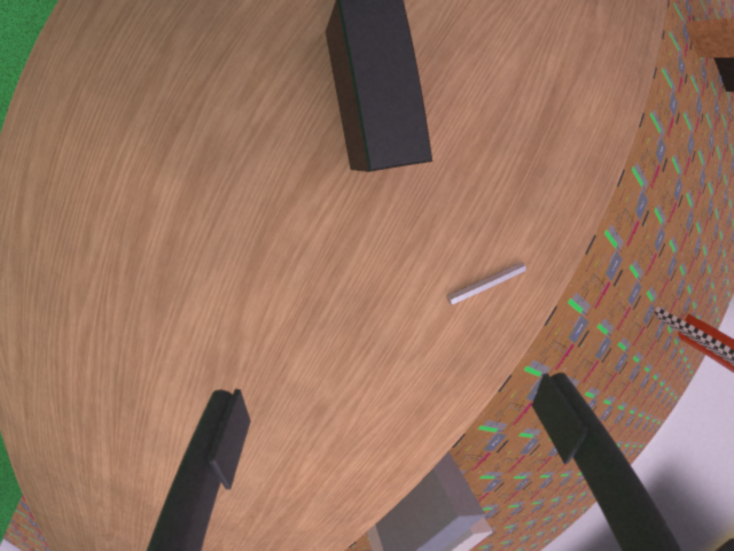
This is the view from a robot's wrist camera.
Along the viewing direction, how far away is the block at pixel (377, 85)?
140 millimeters
the spot at pixel (572, 472) vs the spot at pixel (513, 476), which is further away
the spot at pixel (572, 472)
i need the depth for the spot at pixel (268, 448)
264 millimeters
Between the spot at pixel (514, 479) and the spot at pixel (68, 150), which is further from where the shot was taken?
the spot at pixel (514, 479)
how far apart the spot at pixel (166, 184) and the block at pixel (377, 85)
142 millimeters
The spot at pixel (59, 403) is how far from the camera?
199 millimeters
Can you estimate how far the spot at pixel (514, 479) is from the spot at pixel (59, 403)?
2147 millimeters
